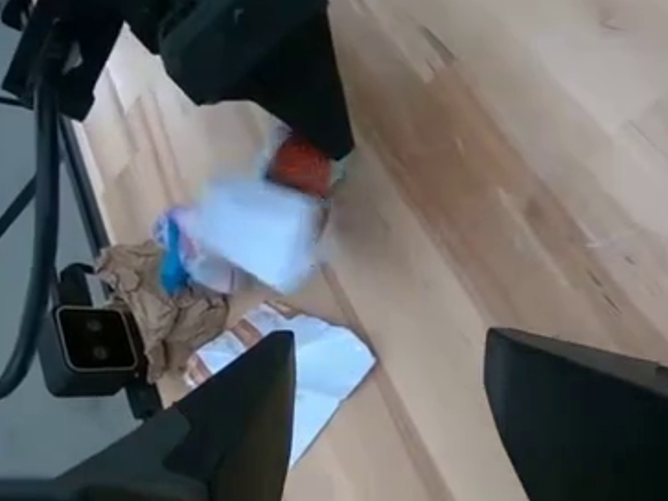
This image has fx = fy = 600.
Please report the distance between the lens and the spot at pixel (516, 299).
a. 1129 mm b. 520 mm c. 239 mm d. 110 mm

c. 239 mm

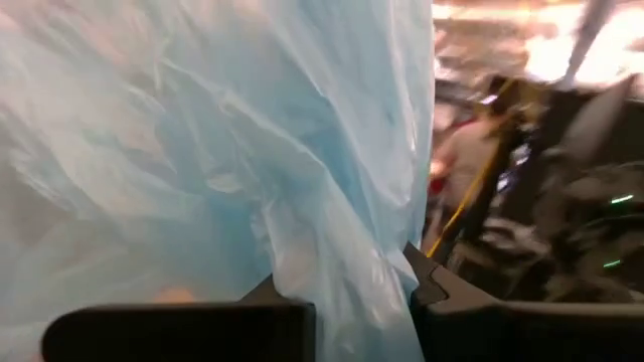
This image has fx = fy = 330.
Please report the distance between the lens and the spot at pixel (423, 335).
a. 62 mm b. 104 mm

a. 62 mm

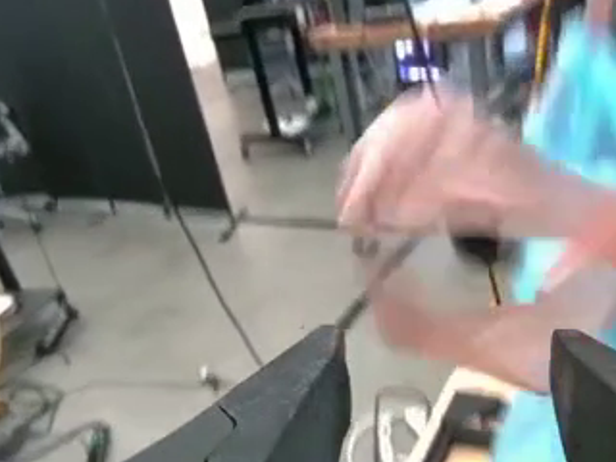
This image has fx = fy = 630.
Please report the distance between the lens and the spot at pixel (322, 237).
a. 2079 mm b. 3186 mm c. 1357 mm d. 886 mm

b. 3186 mm

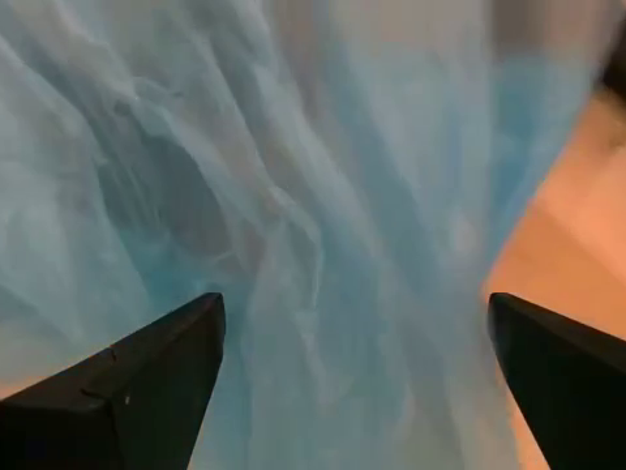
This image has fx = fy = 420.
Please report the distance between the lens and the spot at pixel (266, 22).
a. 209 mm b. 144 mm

b. 144 mm

